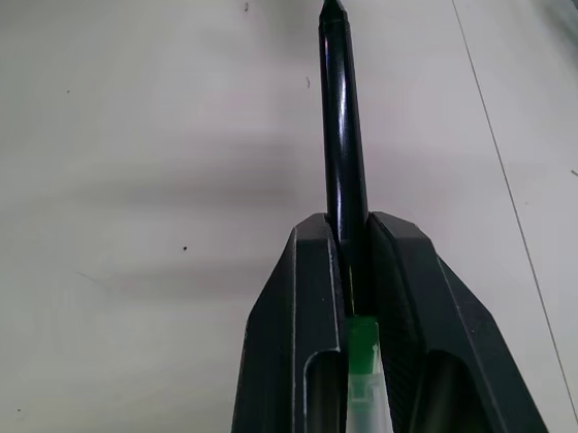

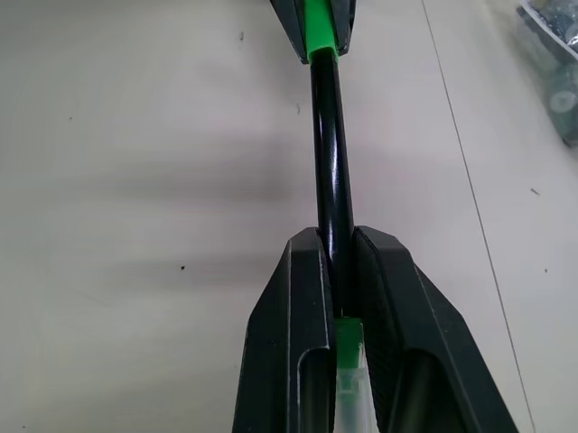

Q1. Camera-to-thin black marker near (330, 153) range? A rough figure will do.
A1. Approx. 4 inches

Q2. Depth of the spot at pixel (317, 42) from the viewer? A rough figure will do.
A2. Approx. 4 inches

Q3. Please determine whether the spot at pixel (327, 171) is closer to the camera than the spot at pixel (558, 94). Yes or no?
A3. Yes

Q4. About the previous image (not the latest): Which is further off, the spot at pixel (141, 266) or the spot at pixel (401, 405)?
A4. The spot at pixel (141, 266)

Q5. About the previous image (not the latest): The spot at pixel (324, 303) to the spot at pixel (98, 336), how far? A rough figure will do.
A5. Approx. 5 inches

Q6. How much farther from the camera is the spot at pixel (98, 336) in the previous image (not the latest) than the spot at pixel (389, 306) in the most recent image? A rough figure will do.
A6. 4 inches

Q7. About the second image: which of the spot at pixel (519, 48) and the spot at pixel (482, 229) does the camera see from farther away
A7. The spot at pixel (519, 48)

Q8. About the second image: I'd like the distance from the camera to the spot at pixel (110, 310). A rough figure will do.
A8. Approx. 6 inches

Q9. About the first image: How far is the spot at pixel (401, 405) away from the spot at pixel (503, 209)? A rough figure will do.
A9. Approx. 10 inches

